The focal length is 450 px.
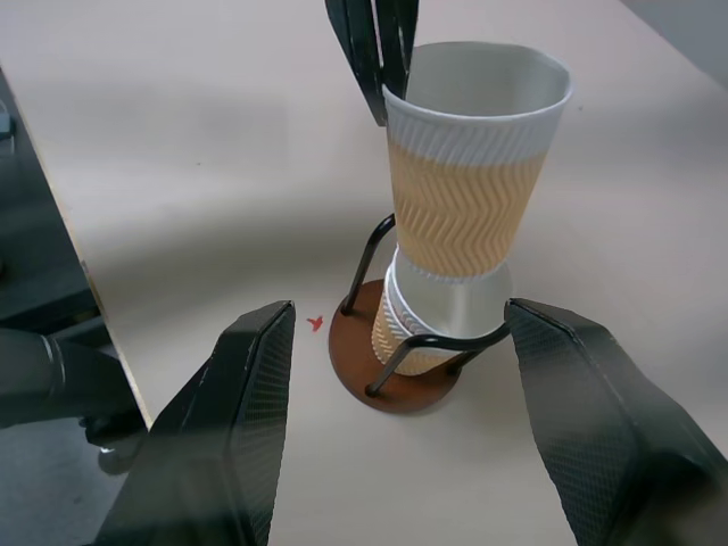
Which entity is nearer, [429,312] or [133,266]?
[429,312]

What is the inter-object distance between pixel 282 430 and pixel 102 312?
0.286m

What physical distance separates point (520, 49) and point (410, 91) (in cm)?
4.5

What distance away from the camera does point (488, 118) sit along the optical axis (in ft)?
0.453

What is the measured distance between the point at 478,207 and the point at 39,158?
1.243ft

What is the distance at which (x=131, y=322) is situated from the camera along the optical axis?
0.317 meters

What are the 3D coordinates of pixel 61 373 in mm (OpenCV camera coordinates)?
(-318, 108, 475)

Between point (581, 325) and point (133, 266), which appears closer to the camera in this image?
point (581, 325)

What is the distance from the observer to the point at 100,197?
0.359 m

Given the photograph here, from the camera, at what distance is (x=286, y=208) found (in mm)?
378

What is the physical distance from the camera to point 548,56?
168 millimetres

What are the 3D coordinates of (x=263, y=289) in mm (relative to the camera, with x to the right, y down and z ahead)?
(-72, 13, 342)

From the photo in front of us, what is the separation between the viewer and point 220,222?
0.363 meters

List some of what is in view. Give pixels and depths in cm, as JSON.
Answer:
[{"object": "top paper cup", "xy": [465, 181], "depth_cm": 15.8}, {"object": "nested cups", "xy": [439, 313], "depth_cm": 22.8}]

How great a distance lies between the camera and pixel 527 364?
94mm

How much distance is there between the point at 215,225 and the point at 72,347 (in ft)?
0.963

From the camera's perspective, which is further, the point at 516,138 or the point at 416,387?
the point at 416,387

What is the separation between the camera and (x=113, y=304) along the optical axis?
321 millimetres
